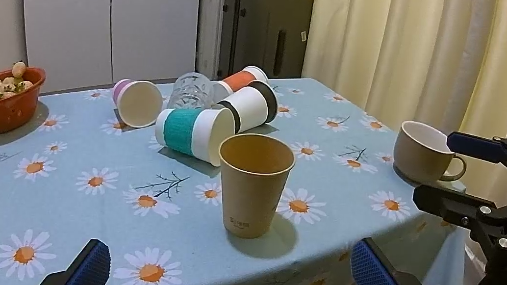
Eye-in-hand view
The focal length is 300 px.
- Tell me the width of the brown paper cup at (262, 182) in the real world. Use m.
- ~0.056m
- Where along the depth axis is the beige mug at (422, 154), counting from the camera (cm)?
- ~37.4cm
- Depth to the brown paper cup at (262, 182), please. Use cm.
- ~25.1cm
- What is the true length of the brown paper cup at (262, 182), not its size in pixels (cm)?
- ~10.2cm
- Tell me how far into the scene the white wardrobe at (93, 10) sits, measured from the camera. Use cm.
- ~137.9cm
